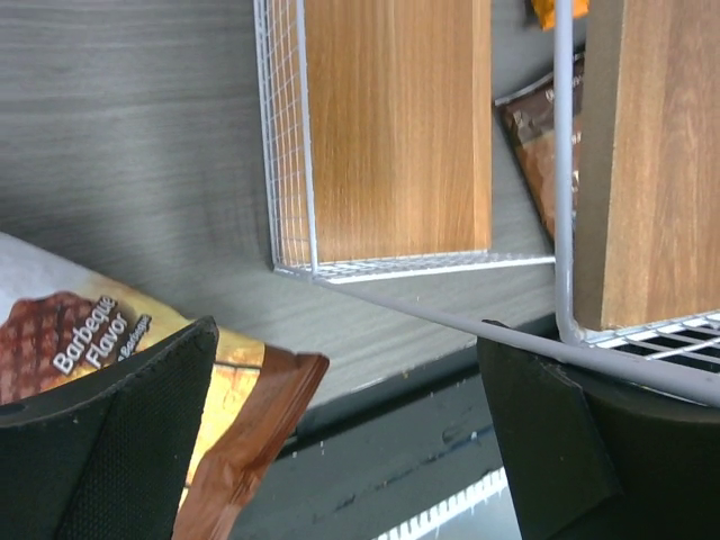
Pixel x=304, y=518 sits 13.3 inches from the camera.
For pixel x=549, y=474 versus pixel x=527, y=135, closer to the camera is pixel x=549, y=474.
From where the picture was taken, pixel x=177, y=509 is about 4.3 inches away.
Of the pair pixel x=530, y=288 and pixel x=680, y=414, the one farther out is pixel x=530, y=288.
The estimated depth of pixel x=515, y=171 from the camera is 16.2 inches.
